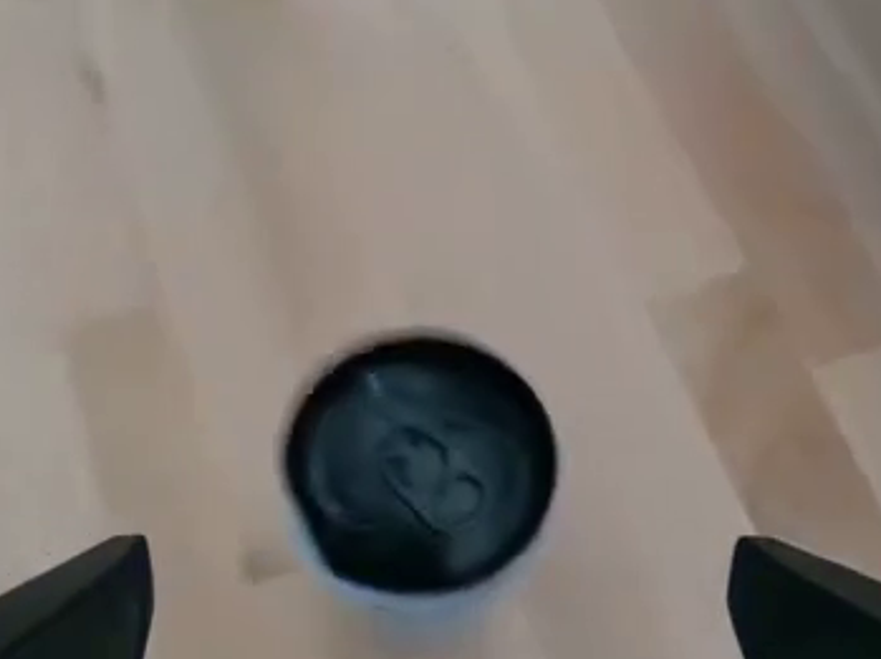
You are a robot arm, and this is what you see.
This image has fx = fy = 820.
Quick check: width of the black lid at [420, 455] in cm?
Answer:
around 5.2cm
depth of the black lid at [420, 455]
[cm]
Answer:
around 16.0cm
